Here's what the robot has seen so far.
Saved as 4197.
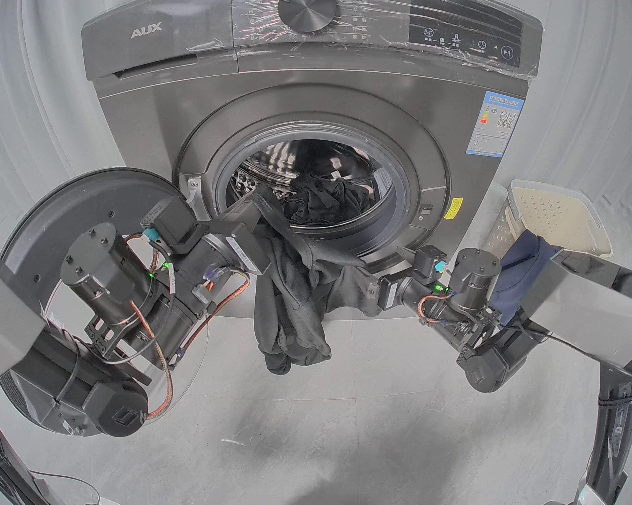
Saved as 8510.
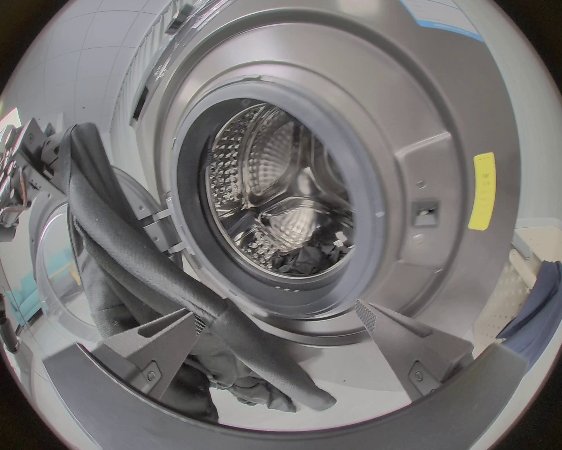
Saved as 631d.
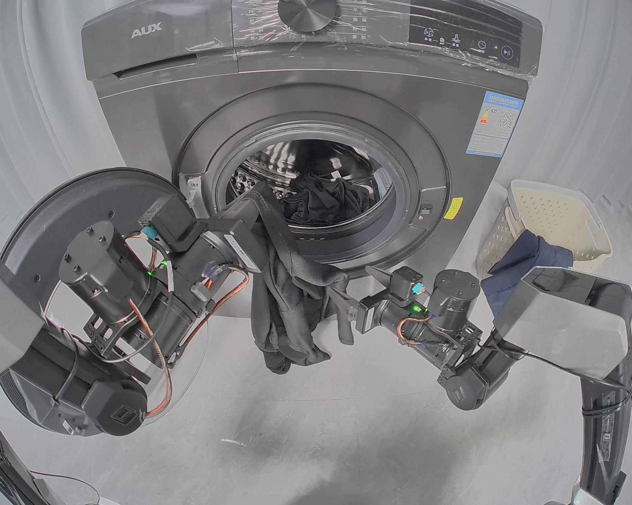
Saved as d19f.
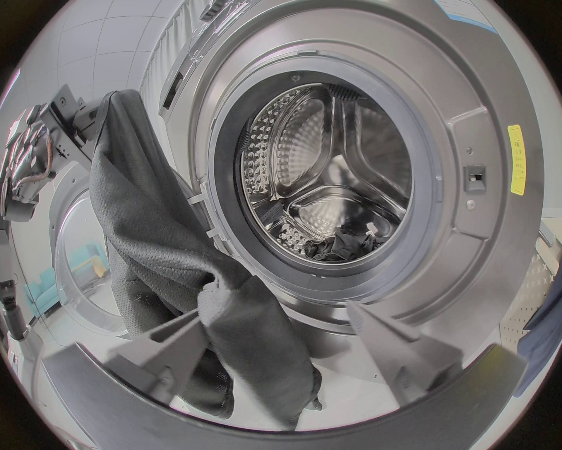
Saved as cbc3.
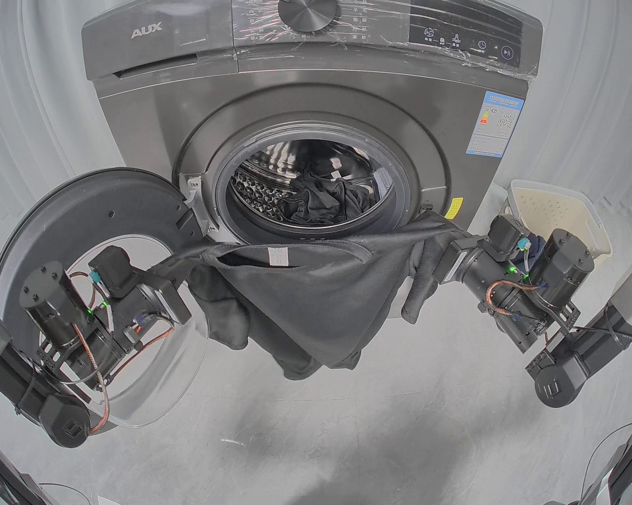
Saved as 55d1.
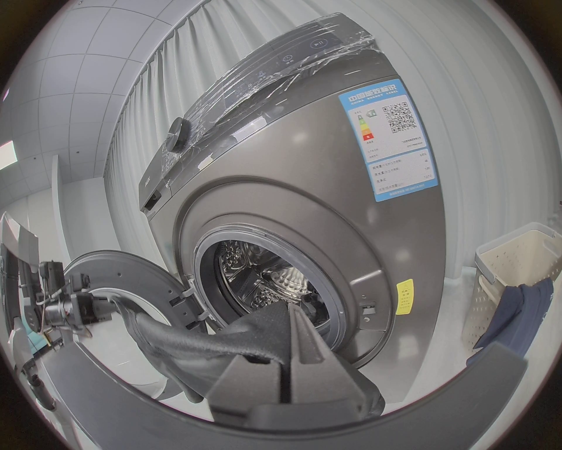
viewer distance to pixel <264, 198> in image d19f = 539 millimeters
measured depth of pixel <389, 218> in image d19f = 374 millimeters
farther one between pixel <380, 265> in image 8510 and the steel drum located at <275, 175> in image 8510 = The steel drum located at <275, 175> in image 8510
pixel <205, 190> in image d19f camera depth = 284 millimeters
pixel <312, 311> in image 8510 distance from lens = 184 millimeters
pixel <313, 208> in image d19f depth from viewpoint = 510 millimeters
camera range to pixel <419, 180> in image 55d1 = 107 millimeters
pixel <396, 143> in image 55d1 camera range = 107 millimeters
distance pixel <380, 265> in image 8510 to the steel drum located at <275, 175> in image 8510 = 408 millimeters
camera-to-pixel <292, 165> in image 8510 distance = 408 millimeters
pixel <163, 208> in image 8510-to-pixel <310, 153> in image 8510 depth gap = 92 millimeters
